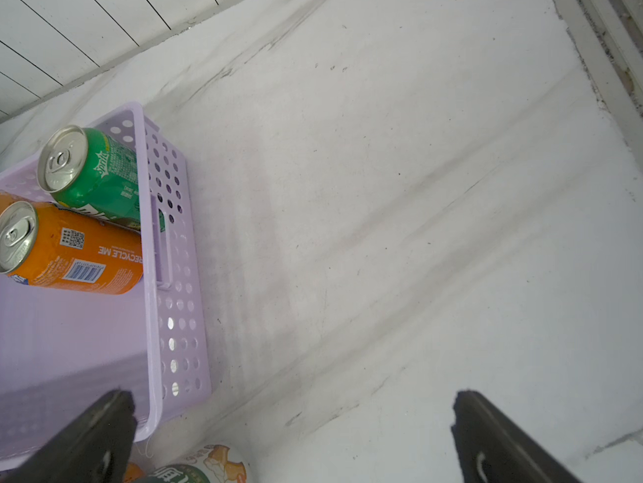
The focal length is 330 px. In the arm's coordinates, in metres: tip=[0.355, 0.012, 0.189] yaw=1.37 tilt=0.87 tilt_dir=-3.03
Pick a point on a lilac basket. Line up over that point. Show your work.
Lilac basket: pixel (34, 350)
Spot straight below the gripper: (373, 372)
Error right in the picture: about -0.376 m
Error up in the picture: about 0.010 m
Picture right, in the arm's axes = (cos(yaw), sin(yaw)) = (cos(1.37), sin(1.37)) = (0.199, 0.980)
Picture up, in the arm's axes = (-sin(yaw), cos(yaw)) = (-0.980, 0.199)
Move = error right * picture right + error up * picture up = -0.376 * (0.199, 0.980) + 0.010 * (-0.980, 0.199) = (-0.085, -0.366) m
New position = tip + move = (0.355, 0.012) + (-0.085, -0.366) = (0.270, -0.354) m
Length of the move = sqrt((-0.085)^2 + (-0.366)^2) = 0.376 m
Lined up already (within 0.02 m)? 0.376 >= 0.02, so no
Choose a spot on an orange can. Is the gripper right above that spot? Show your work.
Orange can: pixel (50, 247)
Spot straight below the gripper: (373, 372)
Error right in the picture: about -0.227 m
Error up in the picture: about 0.081 m
Picture right, in the arm's axes = (cos(yaw), sin(yaw)) = (cos(1.37), sin(1.37)) = (0.199, 0.980)
Picture up, in the arm's axes = (-sin(yaw), cos(yaw)) = (-0.980, 0.199)
Move = error right * picture right + error up * picture up = -0.227 * (0.199, 0.980) + 0.081 * (-0.980, 0.199) = (-0.125, -0.206) m
New position = tip + move = (0.355, 0.012) + (-0.125, -0.206) = (0.230, -0.194) m
Length of the move = sqrt((-0.125)^2 + (-0.206)^2) = 0.241 m
Lined up (within 0.02 m)? 0.241 >= 0.02, so no
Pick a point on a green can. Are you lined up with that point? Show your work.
Green can: pixel (86, 170)
Spot straight below the gripper: (373, 372)
Error right in the picture: about -0.195 m
Error up in the picture: about 0.134 m
Picture right, in the arm's axes = (cos(yaw), sin(yaw)) = (cos(1.37), sin(1.37)) = (0.199, 0.980)
Picture up, in the arm's axes = (-sin(yaw), cos(yaw)) = (-0.980, 0.199)
Move = error right * picture right + error up * picture up = -0.195 * (0.199, 0.980) + 0.134 * (-0.980, 0.199) = (-0.170, -0.164) m
New position = tip + move = (0.355, 0.012) + (-0.170, -0.164) = (0.185, -0.152) m
Length of the move = sqrt((-0.170)^2 + (-0.164)^2) = 0.236 m
Lined up (within 0.02 m)? 0.236 >= 0.02, so no
